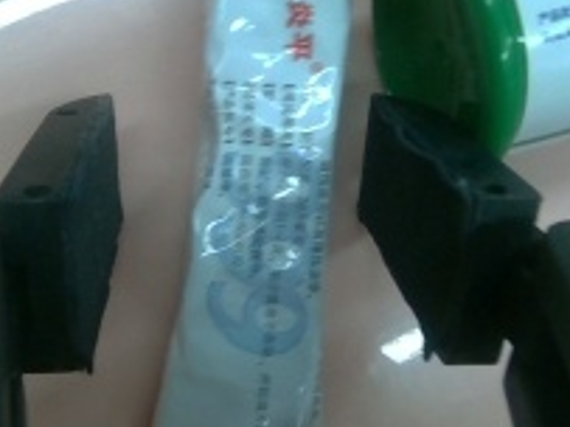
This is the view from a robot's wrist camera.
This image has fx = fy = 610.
**How far off is the silver tube seen at <268, 198> from whoever took this picture (millimetres)?**
~95 millimeters

**how far apart the surface at <209, 271> and the surface at <220, 400>
In millimetres, please.**
~20 millimeters

**The surface at <63, 119> is how far from the camera (millimetres)?**
~97 millimeters

**Estimate the camera's range to the surface at <209, 271>. In millimetres, please.**
~95 millimeters

**What depth does the camera see the surface at <161, 363> at (millimetres)?**
~107 millimeters

